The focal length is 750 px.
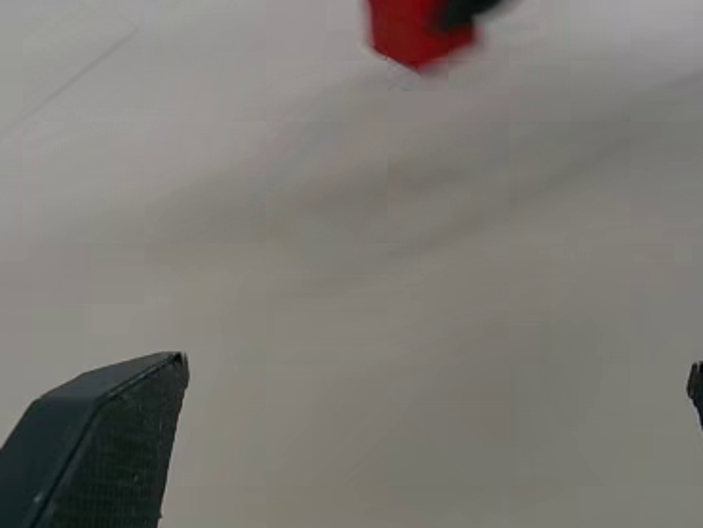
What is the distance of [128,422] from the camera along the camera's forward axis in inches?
3.15

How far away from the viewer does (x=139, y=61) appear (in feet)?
1.49

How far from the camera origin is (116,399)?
7.8cm

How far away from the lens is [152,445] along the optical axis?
8.7 centimetres

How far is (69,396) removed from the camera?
0.08 metres

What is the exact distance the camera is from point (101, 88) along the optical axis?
1.430 feet

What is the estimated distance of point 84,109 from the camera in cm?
41.9

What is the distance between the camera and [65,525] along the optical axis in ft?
0.21

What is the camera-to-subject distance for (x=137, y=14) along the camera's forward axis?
51.8cm
